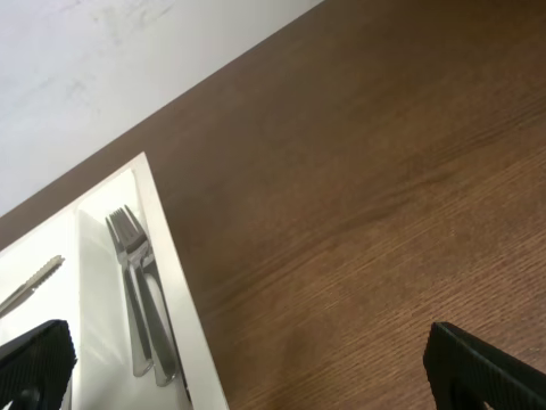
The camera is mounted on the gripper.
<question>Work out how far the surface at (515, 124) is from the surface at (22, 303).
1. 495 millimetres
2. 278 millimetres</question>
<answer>1</answer>
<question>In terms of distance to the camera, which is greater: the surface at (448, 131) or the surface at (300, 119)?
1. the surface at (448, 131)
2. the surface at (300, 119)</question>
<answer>2</answer>
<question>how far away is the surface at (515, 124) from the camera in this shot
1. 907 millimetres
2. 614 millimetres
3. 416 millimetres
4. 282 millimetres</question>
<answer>4</answer>
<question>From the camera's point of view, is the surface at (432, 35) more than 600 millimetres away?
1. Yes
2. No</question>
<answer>2</answer>
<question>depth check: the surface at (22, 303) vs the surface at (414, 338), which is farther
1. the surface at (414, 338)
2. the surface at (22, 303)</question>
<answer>2</answer>
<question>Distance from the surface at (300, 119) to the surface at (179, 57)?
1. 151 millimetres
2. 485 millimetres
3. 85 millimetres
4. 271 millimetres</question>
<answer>4</answer>
